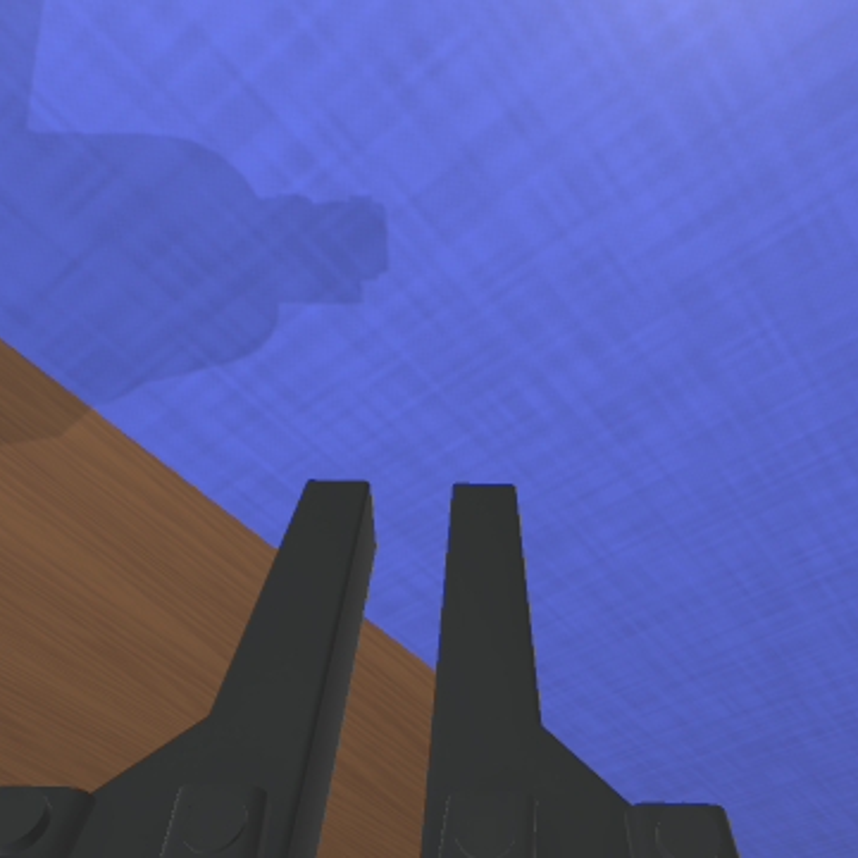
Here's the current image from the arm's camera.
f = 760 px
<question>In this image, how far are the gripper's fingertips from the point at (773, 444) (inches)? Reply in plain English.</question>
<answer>The Euclidean distance from the gripper fingertips to the point at (773, 444) is 6.7in.</answer>
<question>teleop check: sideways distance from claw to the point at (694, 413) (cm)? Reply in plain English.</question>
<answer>To line the gripper up with the point at (694, 413), it needs to move 6.9cm to the right.</answer>
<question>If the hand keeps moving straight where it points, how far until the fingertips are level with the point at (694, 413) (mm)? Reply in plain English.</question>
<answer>Along the gripper's pointing direction, the point at (694, 413) lies ahead of the fingertips by 117mm.</answer>
